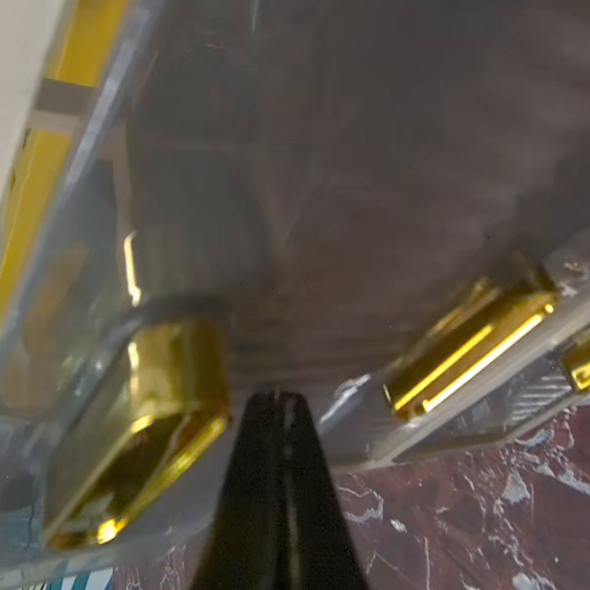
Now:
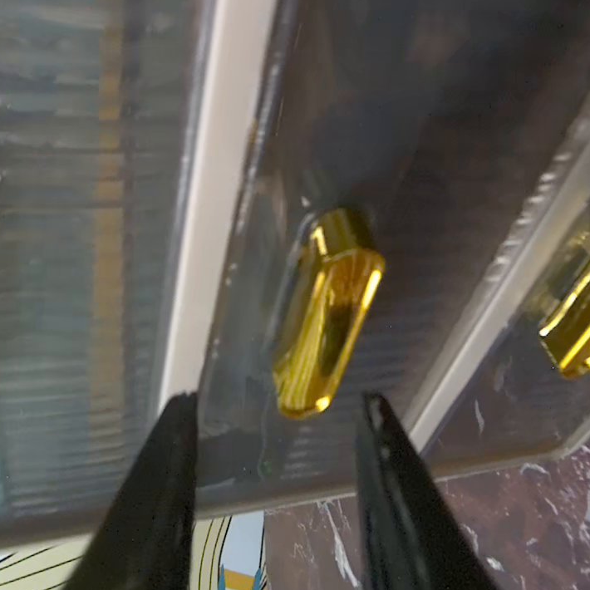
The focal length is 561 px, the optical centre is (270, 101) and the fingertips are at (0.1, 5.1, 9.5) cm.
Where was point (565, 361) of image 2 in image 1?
[581, 382]
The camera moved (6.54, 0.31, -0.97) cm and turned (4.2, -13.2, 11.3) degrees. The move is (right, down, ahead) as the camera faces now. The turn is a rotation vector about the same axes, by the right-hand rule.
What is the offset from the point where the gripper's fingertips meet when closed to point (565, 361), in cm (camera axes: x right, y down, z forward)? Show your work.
In image 1: (581, 382)
Lens distortion: small
Without the rotation = (581, 382) rotated by (-4.2, 13.2, -11.3) degrees = (869, 400)
Disparity in x = 869 - 565 = 304 px
Pixels from centre = 869 - 270 = 599 px
Depth = (focal length * move right - pixels from centre * move ahead) / disparity = (561 * 6.54 - 599 * (-0.97)) / 304 = (3668.94 - (-581.03)) / 304 = 4249.97 / 304 = 14.0 cm
Right of the camera ~ 7.4 cm
Down from the camera ~ 6.1 cm
Offset = (right, down, depth) - fingertips = (7.4, 6.1, 14.0) - (0.1, 5.1, 9.5) = (7.3, 1.0, 4.5) cm
Would closing now pinch that exact spot? no
